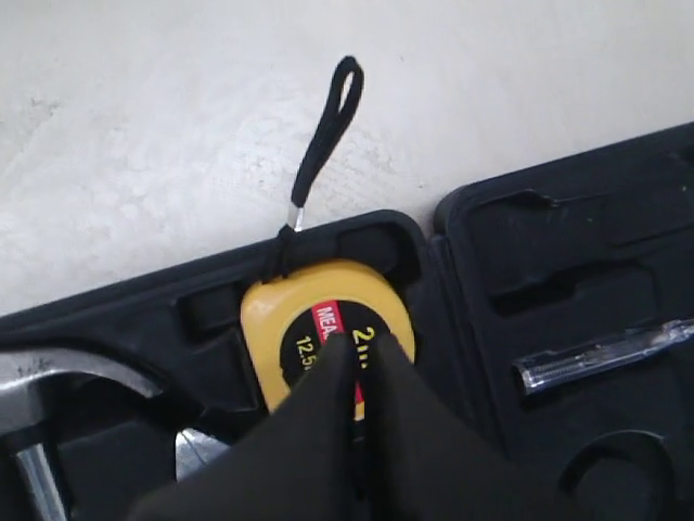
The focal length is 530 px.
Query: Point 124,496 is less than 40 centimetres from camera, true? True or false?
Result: True
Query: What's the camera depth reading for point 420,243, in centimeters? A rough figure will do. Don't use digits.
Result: Twenty centimetres
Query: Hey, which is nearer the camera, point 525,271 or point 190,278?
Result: Point 190,278
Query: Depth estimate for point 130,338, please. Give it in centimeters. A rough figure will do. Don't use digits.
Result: Nineteen centimetres
